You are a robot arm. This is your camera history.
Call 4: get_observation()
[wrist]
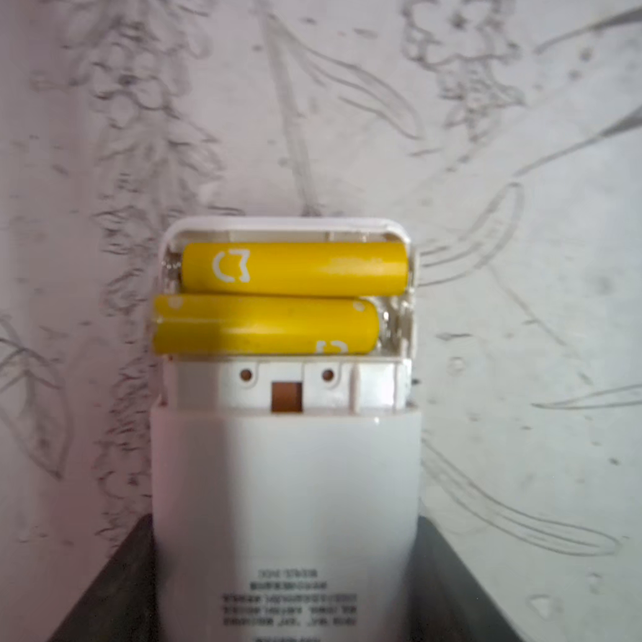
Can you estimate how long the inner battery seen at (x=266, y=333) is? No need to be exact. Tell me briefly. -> 4 cm or so.
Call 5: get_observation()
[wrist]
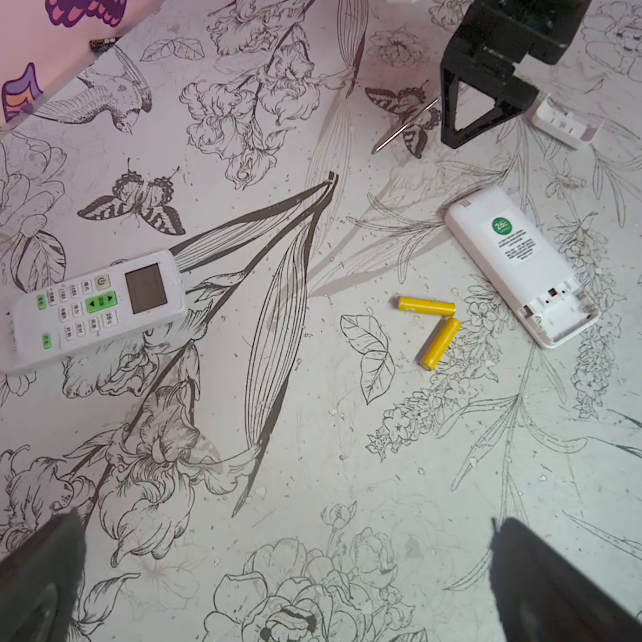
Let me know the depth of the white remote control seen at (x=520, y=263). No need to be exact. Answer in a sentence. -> That's 33 cm.
